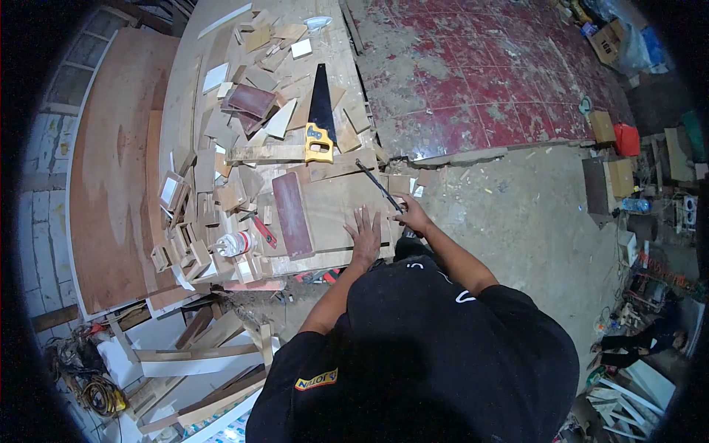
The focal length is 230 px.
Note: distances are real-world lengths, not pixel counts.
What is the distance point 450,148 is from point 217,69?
1.368 m

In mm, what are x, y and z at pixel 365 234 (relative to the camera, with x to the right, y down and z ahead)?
(-4, 16, 672)

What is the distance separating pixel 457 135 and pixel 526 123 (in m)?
0.552

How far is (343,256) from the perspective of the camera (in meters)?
0.766

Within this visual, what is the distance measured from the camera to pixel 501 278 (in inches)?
54.54

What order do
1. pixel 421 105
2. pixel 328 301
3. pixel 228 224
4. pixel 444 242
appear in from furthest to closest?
pixel 421 105 > pixel 228 224 > pixel 444 242 > pixel 328 301

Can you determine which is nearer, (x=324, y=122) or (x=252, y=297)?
(x=324, y=122)

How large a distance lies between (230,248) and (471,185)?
4.527 ft

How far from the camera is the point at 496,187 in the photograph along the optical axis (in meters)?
1.324

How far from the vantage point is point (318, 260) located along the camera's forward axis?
0.777 meters

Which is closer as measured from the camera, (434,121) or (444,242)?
(444,242)

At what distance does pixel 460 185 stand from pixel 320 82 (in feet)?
3.436

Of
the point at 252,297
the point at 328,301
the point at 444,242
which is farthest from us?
the point at 252,297

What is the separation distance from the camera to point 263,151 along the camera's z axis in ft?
2.340

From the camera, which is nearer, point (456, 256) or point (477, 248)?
point (456, 256)

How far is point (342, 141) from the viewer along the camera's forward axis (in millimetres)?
698

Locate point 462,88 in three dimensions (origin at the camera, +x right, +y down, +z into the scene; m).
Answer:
(0.616, -0.906, 1.165)

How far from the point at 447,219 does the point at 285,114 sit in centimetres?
111.6

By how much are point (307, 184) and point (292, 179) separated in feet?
0.171

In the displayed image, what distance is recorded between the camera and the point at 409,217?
2.147 ft

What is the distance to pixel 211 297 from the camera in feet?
5.213

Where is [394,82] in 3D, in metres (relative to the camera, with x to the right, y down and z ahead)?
(0.175, -0.932, 1.217)

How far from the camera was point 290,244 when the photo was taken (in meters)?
0.727
